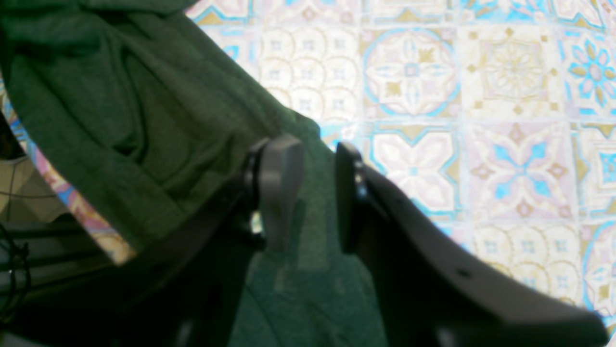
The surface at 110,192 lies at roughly 0.20 meters from the camera.
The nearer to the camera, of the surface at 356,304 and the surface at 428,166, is the surface at 356,304.
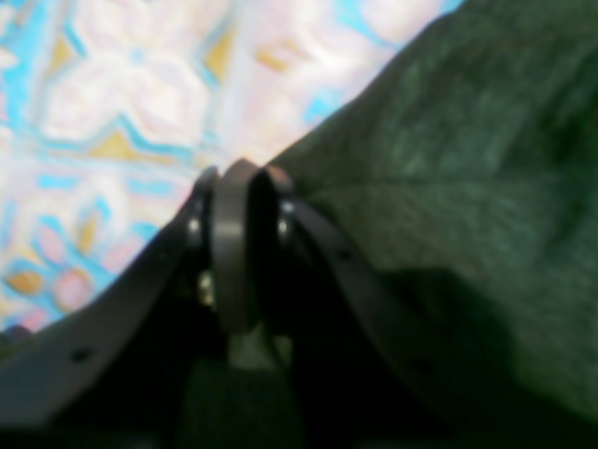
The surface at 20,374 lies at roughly 0.05 meters from the camera.
